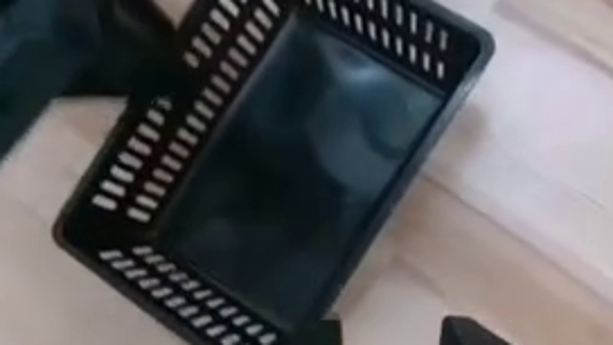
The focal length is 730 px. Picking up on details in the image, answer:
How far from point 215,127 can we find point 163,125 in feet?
0.11

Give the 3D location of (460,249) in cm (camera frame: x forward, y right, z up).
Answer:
(31.0, 6.6, -3.3)

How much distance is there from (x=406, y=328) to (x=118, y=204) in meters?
0.13

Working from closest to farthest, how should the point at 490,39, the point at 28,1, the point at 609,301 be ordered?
the point at 28,1, the point at 490,39, the point at 609,301

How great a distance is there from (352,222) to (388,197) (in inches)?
1.53

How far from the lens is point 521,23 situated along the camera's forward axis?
1.060 feet

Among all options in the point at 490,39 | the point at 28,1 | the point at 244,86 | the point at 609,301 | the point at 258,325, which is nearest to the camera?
the point at 28,1

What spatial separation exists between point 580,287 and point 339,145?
0.12 meters

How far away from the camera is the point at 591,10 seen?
31.7 centimetres

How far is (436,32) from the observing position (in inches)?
11.22

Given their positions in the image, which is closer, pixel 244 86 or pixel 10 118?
pixel 10 118

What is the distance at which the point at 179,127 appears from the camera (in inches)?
12.66

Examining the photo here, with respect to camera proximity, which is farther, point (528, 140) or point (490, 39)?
point (528, 140)

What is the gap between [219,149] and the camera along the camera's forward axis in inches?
13.49

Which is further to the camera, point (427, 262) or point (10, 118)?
point (427, 262)

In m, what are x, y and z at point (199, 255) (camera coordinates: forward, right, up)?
(0.336, -0.049, -0.039)

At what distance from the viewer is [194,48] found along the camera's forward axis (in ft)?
1.00

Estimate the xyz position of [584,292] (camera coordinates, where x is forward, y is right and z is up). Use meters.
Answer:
(0.295, 0.114, -0.049)

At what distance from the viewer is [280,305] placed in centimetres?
32.3

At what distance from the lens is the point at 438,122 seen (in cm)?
27.8

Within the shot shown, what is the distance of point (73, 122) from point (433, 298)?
19.4 cm

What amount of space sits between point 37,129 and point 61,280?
7.7 centimetres

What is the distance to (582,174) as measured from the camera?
304mm
